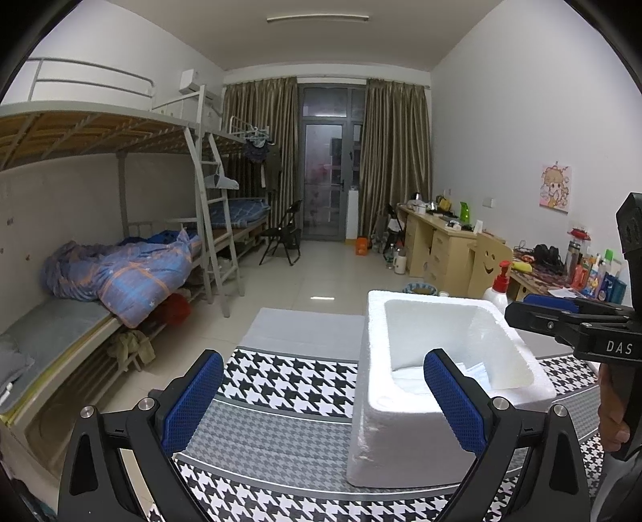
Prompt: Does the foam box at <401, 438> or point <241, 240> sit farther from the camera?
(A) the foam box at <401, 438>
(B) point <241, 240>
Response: (B) point <241, 240>

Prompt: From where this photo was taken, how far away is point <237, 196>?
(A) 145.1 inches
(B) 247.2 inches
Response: (A) 145.1 inches

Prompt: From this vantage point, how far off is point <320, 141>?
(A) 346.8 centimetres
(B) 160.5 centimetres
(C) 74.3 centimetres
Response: (A) 346.8 centimetres

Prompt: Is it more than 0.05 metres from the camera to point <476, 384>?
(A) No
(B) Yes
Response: (B) Yes

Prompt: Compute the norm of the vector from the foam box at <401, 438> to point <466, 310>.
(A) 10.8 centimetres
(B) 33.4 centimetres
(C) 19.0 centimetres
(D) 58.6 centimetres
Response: (C) 19.0 centimetres

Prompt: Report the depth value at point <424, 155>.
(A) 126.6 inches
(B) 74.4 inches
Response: (A) 126.6 inches

